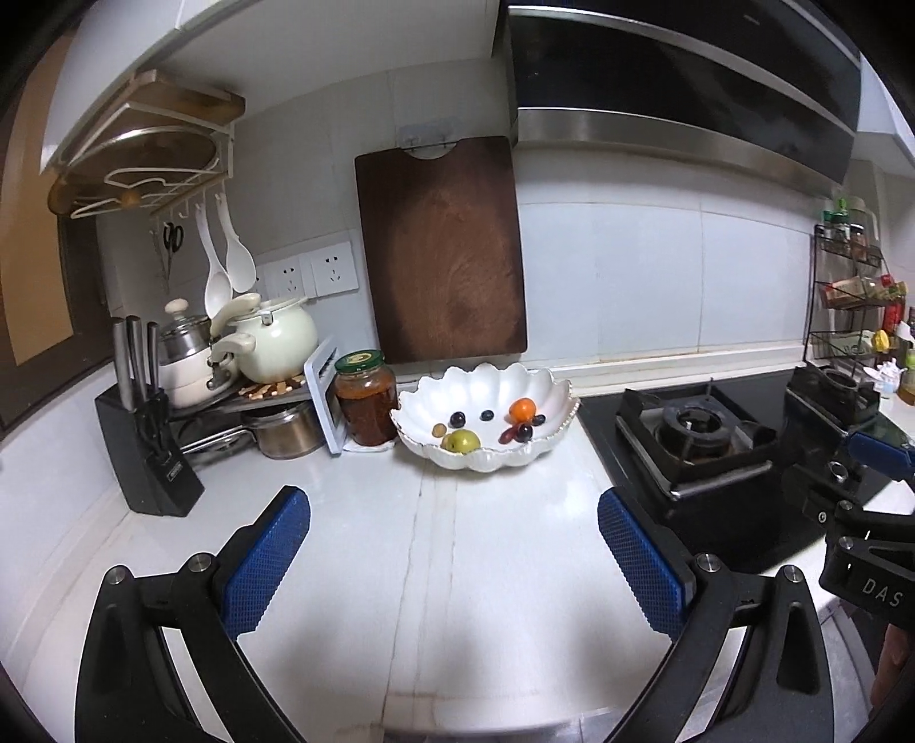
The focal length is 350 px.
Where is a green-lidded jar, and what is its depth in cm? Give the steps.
Location: (363, 383)
Edge pixels: (341, 408), (396, 387)
Span in pixels = √((396 − 341)² + (408 − 387)²) = 59 px
Real span ≈ 9.5 cm
Depth = focal length × real span ÷ span in pixels = 350 × 9.5 ÷ 59 = 56.4 cm
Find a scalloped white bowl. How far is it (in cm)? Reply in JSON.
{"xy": [478, 390], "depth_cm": 64.9}
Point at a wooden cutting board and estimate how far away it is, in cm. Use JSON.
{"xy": [440, 223], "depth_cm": 53.9}
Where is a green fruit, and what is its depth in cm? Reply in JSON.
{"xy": [462, 439], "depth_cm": 48.0}
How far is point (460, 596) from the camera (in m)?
0.302
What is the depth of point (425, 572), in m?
0.335
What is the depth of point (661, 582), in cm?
6.3
